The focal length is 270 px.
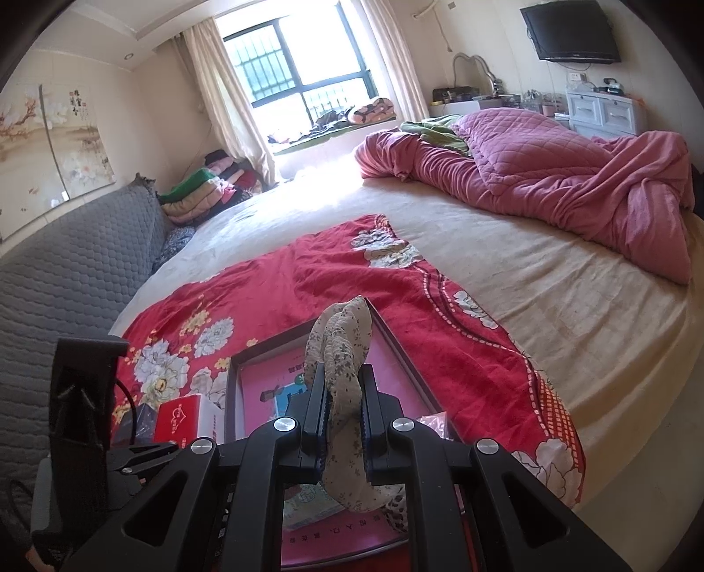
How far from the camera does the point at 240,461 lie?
65 millimetres

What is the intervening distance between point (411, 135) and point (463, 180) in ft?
1.246

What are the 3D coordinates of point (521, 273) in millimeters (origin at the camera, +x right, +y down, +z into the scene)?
(272, -43, 361)

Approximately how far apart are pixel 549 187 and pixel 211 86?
293.2 centimetres

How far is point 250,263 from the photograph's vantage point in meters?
0.710

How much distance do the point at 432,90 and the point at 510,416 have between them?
3480 millimetres

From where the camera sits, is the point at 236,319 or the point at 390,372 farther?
the point at 236,319

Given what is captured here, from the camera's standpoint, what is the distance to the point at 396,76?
6.880 ft

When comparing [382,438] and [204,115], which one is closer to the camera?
[382,438]

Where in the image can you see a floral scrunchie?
(341, 352)

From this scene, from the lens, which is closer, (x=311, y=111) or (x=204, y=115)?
(x=204, y=115)

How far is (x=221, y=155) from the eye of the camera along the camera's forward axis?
7.436 feet

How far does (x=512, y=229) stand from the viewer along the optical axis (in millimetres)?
465

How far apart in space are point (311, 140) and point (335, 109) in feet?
2.940

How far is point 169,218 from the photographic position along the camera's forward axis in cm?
164.3

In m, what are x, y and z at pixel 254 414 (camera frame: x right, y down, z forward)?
(-0.120, 0.147, 0.319)

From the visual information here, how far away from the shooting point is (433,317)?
352mm

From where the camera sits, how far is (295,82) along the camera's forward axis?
2.634 metres
